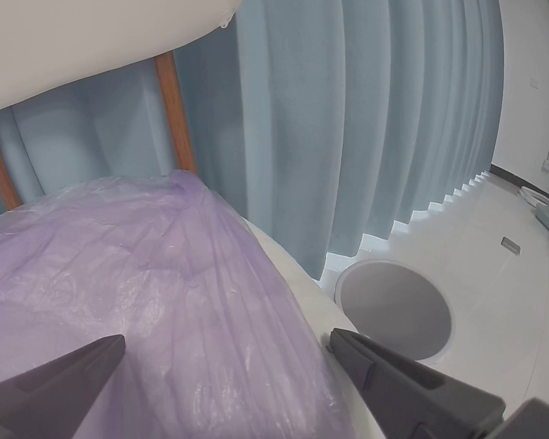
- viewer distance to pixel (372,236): 92.3 centimeters.
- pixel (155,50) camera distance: 20.3 centimeters.
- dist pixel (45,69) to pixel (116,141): 18.3 centimeters.
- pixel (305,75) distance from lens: 40.6 centimeters.
